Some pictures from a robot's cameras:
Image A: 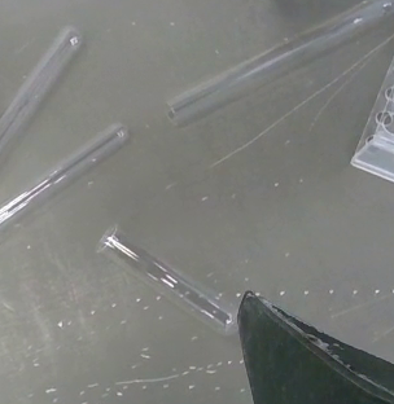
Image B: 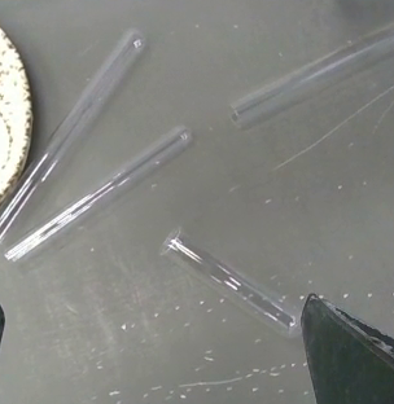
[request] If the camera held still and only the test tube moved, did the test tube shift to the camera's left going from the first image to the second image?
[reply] no
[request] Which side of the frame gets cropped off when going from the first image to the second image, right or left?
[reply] right
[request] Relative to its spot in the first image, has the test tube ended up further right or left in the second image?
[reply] right
